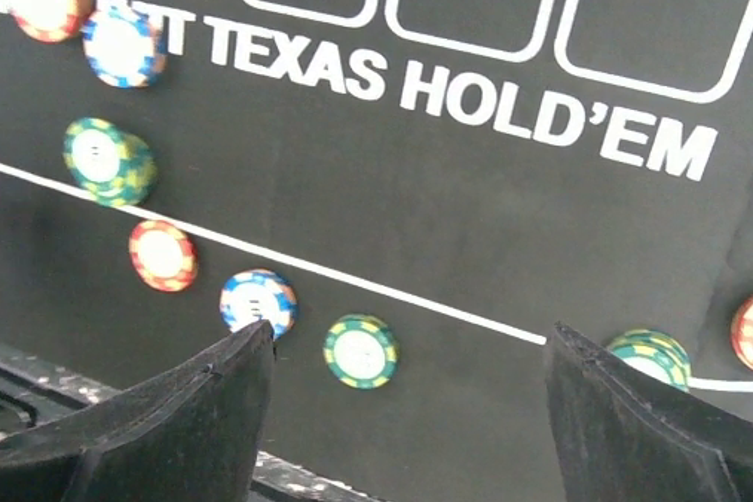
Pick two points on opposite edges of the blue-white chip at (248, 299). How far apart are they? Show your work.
Physical size ≈ 4.3 cm
Edge pixels: (222, 295), (295, 308)
Size in pixels = √((295 − 222)² + (308 − 295)²) = 74 px
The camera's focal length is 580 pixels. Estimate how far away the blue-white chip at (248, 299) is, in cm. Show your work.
Depth = focal length × physical size / size in pixels = 580 × 4.3 / 74 = 33.7 cm
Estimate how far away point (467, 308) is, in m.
0.297
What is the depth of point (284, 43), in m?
0.287
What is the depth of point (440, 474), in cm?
33.0
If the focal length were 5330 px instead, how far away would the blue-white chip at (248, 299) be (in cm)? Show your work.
Depth = focal length × physical size / size in pixels = 5330 × 4.3 / 74 = 309.7 cm
